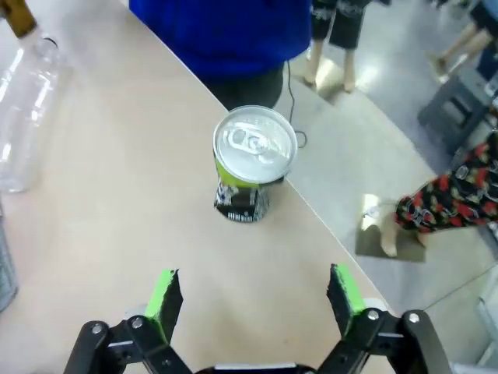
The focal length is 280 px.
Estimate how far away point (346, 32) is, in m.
1.116
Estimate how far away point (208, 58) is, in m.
0.450
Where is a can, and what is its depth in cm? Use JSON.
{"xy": [254, 142], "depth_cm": 16.5}
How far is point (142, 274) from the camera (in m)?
0.236
